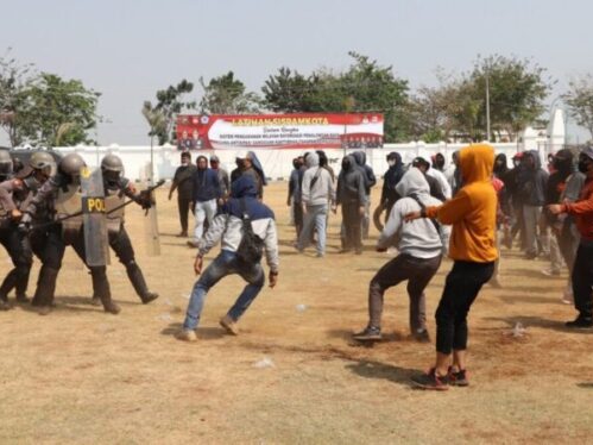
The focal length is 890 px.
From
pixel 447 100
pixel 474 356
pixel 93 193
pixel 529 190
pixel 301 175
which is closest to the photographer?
pixel 474 356

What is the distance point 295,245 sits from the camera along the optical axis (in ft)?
54.2

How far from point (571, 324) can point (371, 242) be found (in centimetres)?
851

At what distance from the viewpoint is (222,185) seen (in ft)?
53.9

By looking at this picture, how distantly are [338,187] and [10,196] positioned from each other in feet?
22.1

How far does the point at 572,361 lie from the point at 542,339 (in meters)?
0.86

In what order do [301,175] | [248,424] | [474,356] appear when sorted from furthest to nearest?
[301,175]
[474,356]
[248,424]

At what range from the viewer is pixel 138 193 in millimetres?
10030

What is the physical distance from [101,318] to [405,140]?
55149mm

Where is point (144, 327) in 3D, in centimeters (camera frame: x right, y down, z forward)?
(-151, 105, 886)

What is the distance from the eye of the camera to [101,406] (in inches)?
241

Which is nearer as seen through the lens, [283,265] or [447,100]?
[283,265]

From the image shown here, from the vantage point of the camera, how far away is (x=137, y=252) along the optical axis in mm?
16197

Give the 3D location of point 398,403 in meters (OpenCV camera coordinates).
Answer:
(0.71, 1.25, 6.17)

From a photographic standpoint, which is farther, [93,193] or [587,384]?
[93,193]

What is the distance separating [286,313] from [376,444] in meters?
4.44

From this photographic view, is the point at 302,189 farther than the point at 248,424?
Yes

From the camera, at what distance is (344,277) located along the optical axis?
1251cm

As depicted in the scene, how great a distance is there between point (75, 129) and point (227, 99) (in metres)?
13.7

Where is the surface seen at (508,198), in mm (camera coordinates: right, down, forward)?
(3501, -403, 14836)

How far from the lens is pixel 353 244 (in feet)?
50.7

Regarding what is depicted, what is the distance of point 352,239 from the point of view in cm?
1544

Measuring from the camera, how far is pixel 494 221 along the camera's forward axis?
645 centimetres
